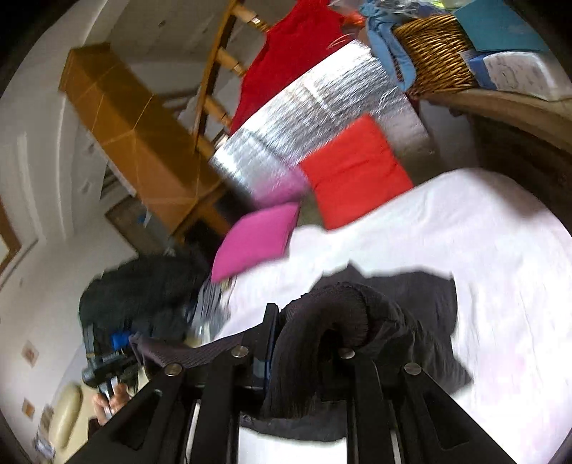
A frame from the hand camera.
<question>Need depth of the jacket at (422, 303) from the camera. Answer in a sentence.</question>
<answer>From where the picture was taken, the jacket at (422, 303) is about 12.0 inches away.</answer>
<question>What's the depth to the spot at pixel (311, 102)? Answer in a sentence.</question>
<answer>The estimated depth of the spot at pixel (311, 102) from the camera is 30.0 inches.</answer>
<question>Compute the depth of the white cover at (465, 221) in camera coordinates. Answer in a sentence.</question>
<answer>Looking through the camera, the white cover at (465, 221) is about 14.9 inches away.</answer>
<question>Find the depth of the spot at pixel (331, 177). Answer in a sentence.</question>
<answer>Judging by eye, the spot at pixel (331, 177) is 33.5 inches from the camera.</answer>
